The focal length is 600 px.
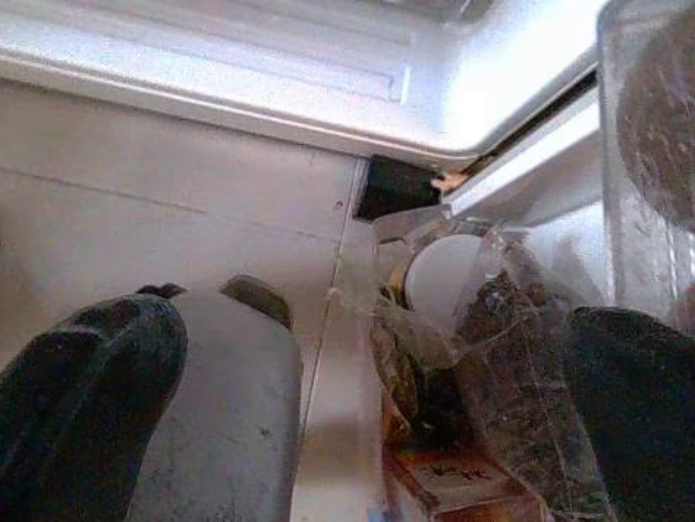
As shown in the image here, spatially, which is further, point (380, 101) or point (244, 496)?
point (380, 101)

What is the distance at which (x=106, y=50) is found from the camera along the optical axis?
1.684ft

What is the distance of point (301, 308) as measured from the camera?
58.7 centimetres

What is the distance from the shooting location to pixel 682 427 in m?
0.071

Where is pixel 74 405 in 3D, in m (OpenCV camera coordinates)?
(-0.031, 0.016, 0.066)

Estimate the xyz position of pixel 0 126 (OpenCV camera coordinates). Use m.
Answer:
(-0.317, -0.123, 0.541)

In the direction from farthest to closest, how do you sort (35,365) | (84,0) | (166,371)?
1. (84,0)
2. (166,371)
3. (35,365)

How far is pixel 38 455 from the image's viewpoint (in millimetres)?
60

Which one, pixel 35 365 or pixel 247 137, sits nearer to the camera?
pixel 35 365

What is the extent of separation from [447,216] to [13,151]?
40.4 cm

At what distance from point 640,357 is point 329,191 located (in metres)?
0.489

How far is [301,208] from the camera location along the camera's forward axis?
56.1cm

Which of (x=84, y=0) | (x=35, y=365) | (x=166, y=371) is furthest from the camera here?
(x=84, y=0)

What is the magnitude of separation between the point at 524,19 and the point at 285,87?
0.207 meters

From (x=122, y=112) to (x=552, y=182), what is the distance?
37.7cm

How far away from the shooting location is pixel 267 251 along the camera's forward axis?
0.573 m

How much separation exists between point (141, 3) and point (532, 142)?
0.348 metres

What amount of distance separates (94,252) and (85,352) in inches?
21.43

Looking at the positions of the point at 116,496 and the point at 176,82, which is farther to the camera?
the point at 176,82

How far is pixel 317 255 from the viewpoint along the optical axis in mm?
570

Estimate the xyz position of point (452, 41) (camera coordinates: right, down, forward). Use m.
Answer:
(0.093, -0.194, 0.530)

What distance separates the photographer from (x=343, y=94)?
0.525m

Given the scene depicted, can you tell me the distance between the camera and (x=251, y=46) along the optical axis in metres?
0.515
